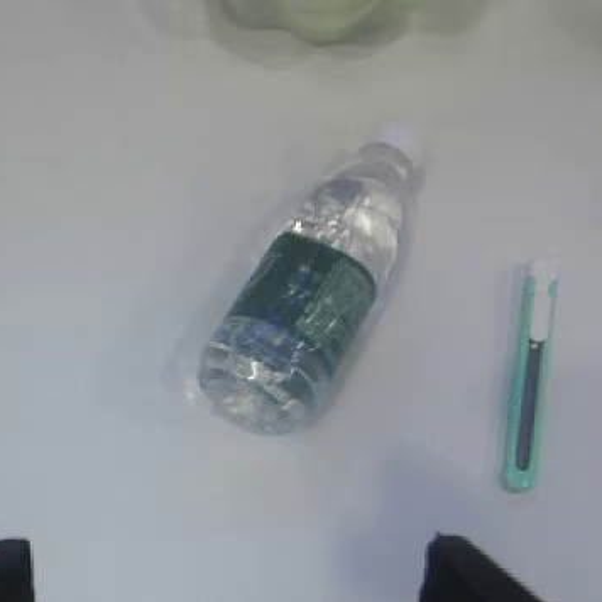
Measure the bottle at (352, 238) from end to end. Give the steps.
True size ≈ 18.2 cm
Opposite edges: (235, 422), (416, 139)
Apparent size = √((416 - 235)² + (422 - 139)²) = 336 px
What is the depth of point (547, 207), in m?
0.469
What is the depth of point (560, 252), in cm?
45.6
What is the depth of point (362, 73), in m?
0.515
